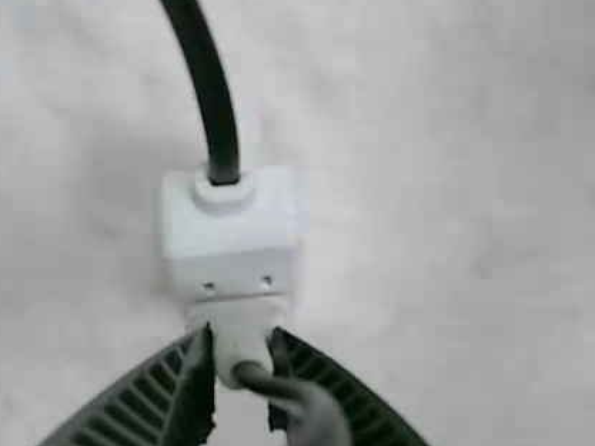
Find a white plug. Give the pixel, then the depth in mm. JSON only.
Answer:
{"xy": [236, 351], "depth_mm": 123}

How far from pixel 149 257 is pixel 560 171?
0.345ft

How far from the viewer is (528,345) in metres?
0.188

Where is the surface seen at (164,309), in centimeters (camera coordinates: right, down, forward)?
(-3.6, 2.4, 17.4)

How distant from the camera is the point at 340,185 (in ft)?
0.536

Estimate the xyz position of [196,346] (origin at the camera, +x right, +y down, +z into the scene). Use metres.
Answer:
(-0.019, 0.023, 0.121)

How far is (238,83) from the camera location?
5.99 inches

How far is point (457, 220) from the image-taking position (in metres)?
0.169

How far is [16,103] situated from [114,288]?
53 millimetres

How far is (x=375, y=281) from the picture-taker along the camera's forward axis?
0.578 ft

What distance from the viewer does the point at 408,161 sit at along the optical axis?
0.161 meters

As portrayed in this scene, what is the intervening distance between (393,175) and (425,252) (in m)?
0.024

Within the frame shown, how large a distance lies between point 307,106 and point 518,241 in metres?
0.066

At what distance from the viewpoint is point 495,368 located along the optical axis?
0.191 metres

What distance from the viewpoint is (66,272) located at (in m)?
0.166
